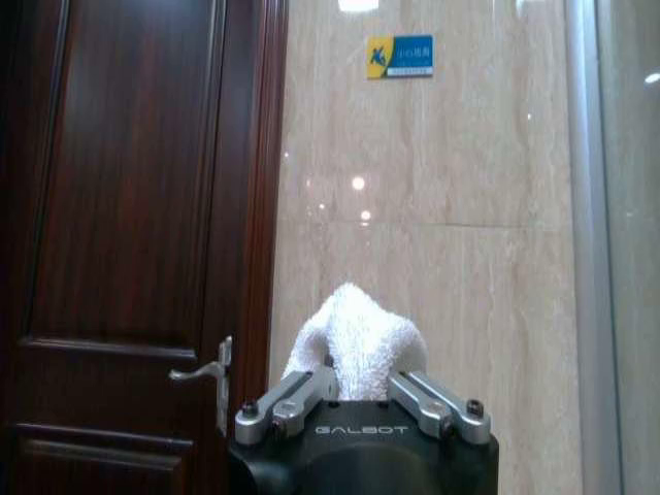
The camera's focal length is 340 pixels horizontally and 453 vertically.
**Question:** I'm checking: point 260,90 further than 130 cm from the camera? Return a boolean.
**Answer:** false

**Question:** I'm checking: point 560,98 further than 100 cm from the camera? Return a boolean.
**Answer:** false

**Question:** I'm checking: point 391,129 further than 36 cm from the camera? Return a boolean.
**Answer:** true

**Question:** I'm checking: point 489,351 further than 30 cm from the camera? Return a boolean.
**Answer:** true

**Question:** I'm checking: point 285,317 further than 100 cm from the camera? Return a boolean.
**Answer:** false

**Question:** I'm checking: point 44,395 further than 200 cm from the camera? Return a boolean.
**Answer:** false

